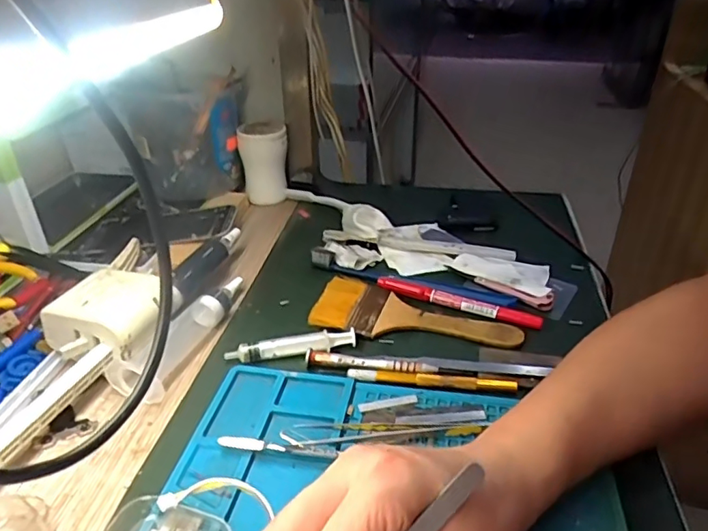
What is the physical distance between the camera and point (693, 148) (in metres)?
0.850

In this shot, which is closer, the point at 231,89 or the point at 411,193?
the point at 231,89

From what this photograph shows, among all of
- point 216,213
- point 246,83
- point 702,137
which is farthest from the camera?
point 702,137

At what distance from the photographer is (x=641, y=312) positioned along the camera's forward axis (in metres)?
0.341

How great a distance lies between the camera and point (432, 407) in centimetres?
35.7

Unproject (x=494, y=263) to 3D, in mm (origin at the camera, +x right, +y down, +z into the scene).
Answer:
(126, -2, 484)

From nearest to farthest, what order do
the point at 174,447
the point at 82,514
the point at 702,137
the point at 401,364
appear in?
the point at 82,514 < the point at 174,447 < the point at 401,364 < the point at 702,137

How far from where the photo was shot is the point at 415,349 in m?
0.404

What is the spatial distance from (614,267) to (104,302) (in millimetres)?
920

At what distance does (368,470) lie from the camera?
22.3 centimetres

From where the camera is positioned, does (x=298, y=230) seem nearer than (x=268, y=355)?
No

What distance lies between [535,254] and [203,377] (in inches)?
12.15

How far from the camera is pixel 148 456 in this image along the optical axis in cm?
33.4

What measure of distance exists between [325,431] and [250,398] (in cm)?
6.0

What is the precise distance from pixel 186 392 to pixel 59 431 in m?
0.079

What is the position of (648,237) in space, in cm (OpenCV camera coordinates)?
(52.9, -5.1, 96.2)

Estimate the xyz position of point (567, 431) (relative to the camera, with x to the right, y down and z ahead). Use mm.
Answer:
(107, 83, 271)

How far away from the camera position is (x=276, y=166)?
0.614m

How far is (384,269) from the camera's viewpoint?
50.3cm

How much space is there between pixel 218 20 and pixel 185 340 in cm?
23.0

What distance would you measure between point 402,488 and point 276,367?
0.188 metres

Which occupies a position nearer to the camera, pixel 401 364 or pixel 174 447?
pixel 174 447

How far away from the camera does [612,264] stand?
1.022 metres
